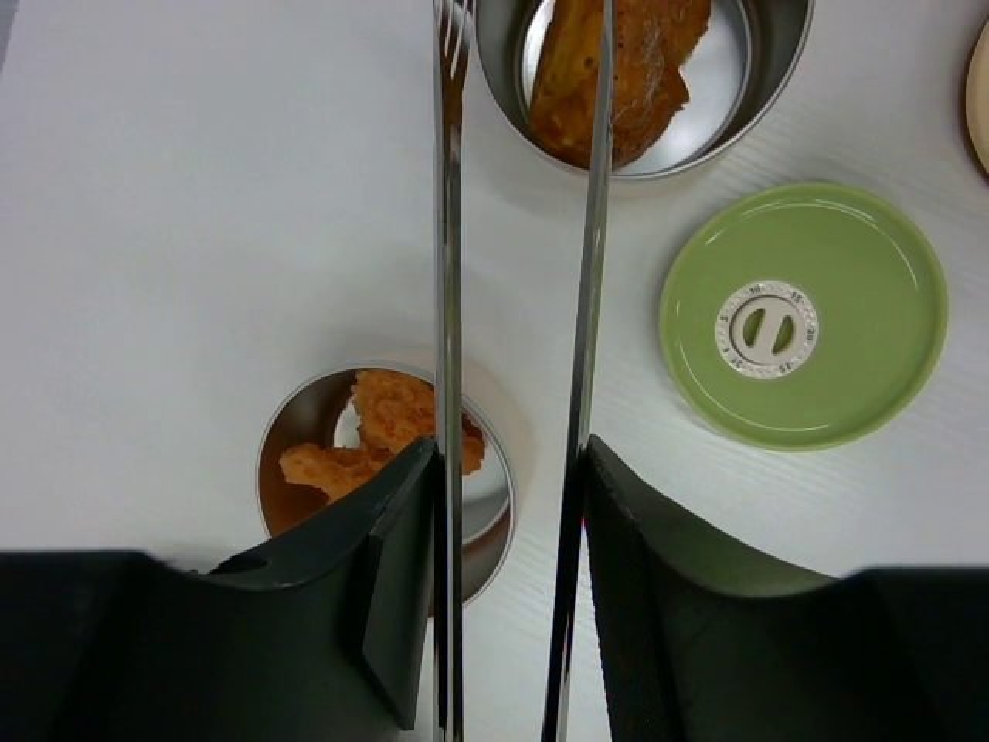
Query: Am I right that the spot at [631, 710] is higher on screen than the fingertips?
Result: No.
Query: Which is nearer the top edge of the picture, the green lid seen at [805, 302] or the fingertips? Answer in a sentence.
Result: The green lid seen at [805, 302] is closer to the top edge than the fingertips.
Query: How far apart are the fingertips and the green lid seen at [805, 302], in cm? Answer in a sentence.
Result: From the fingertips, the distance to the green lid seen at [805, 302] comes to 17.8cm.
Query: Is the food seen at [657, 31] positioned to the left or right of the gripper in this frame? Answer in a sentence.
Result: To reach the food seen at [657, 31], the hand has to go right.
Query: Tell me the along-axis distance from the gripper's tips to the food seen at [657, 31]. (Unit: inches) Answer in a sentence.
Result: The forward offset of the food seen at [657, 31] from the gripper's fingertips along the approach axis is 6.1in.
